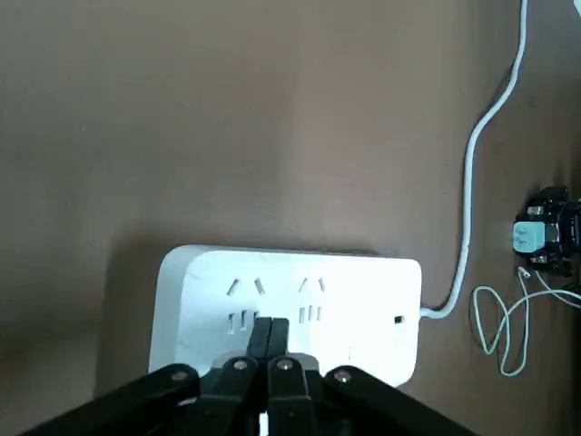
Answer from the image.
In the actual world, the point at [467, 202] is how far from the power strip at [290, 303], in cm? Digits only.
27.3
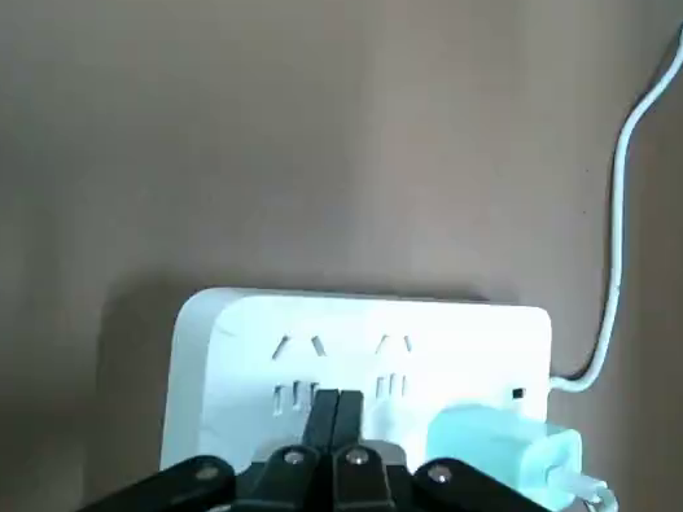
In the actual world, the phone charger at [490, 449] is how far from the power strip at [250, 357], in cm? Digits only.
9.2
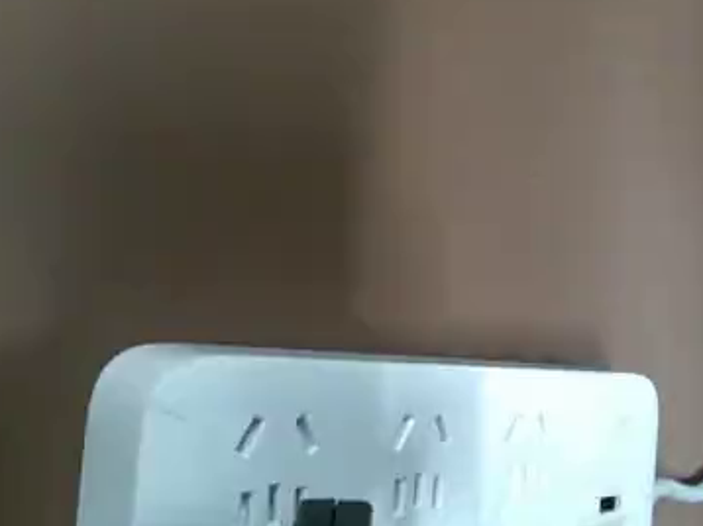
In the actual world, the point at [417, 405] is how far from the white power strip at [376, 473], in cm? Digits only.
1.9
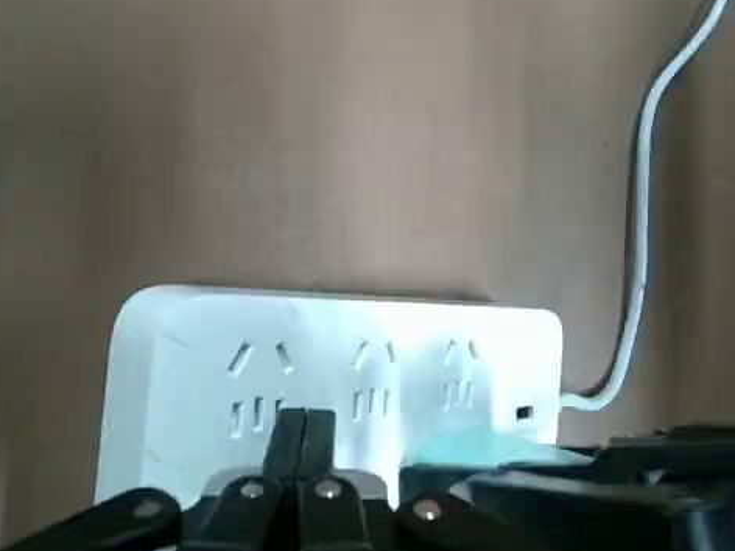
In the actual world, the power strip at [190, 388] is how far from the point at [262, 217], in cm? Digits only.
6.4
